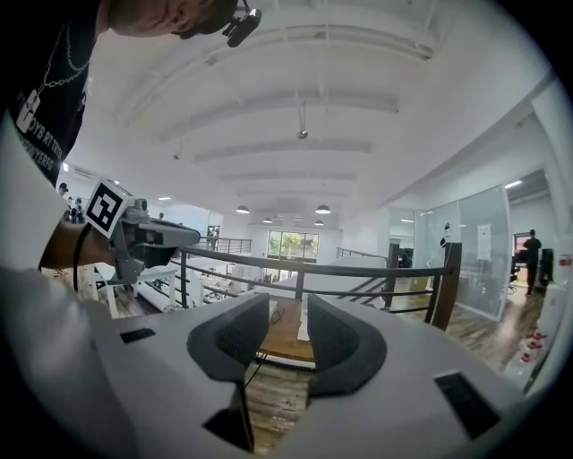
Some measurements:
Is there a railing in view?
Yes, there is.
From the camera, how far is the spot at [313, 120], in m?
2.53 meters
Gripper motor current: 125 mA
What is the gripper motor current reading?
The gripper motor current is 125 mA.
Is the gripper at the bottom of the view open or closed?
The gripper is open, with a gap between its dark jaws.
Tell me how far into the scene the table located at [284, 331] sits, measured from the camera. (in m)
0.63 meters
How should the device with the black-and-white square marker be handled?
Hold it firmly and keep the marker uncovered.
